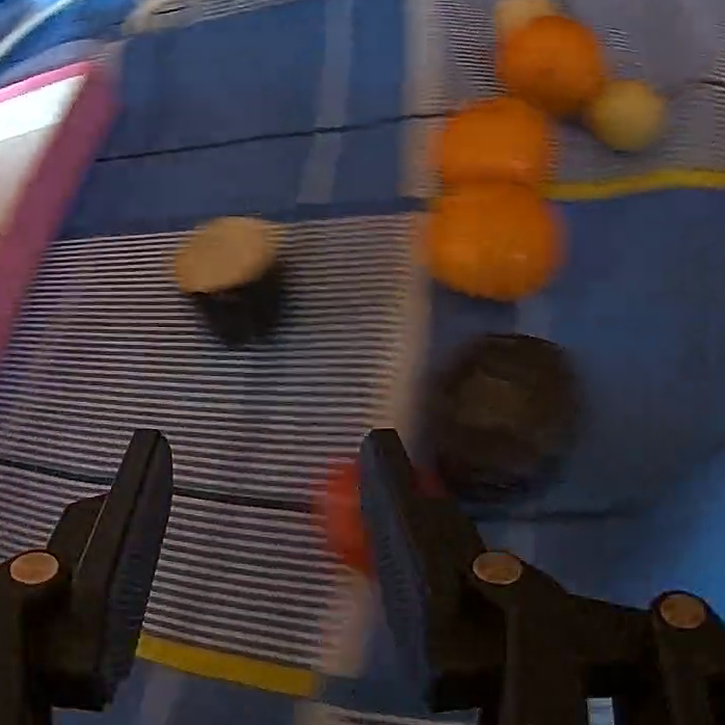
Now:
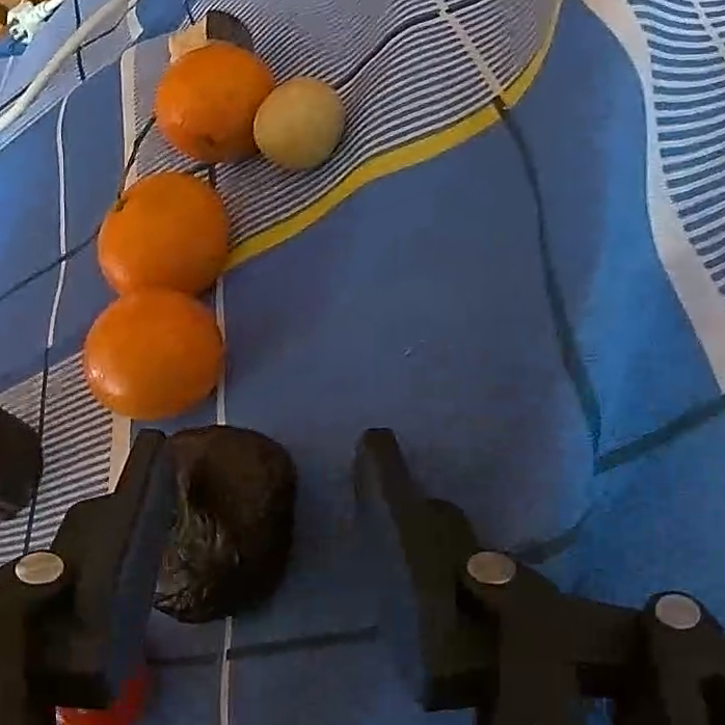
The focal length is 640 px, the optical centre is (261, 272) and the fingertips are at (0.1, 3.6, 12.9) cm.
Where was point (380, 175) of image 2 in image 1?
[686, 181]
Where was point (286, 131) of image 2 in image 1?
[623, 117]
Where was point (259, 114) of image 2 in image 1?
[600, 94]
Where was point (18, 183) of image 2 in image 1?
[272, 48]
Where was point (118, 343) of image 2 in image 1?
[484, 221]
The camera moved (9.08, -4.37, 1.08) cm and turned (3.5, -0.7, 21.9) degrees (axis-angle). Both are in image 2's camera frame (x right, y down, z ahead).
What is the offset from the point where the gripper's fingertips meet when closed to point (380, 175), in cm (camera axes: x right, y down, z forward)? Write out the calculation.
Match in image 1: (686, 181)
Lens distortion: too large to triangulate
Estimated depth ≈ 16.6 cm
Right of the camera = (x - centre x) * depth / focal length = (380 - 261) * 16.6 / 640 = 3.1 cm
Down from the camera = (y - centre y) * depth / focal length = (175 - 272) * 16.6 / 640 = -2.5 cm
Offset = (right, down, depth) - fingertips = (3.1, -2.5, 16.6) - (0.1, 3.6, 12.9) = (3.0, -6.1, 3.7) cm
Between the fingers? no
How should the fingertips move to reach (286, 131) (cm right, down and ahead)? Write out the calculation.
Match in image 1: (623, 117)
Lens distortion: too large to triangulate
Estimated depth ≈ 17.7 cm
Right of the camera = (x - centre x) * depth / focal length = (286 - 261) * 17.7 / 640 = 0.7 cm
Down from the camera = (y - centre y) * depth / focal length = (131 - 272) * 17.7 / 640 = -3.9 cm
Offset = (right, down, depth) - fingertips = (0.7, -3.9, 17.7) - (0.1, 3.6, 12.9) = (0.6, -7.5, 4.8) cm
Between the fingers? no
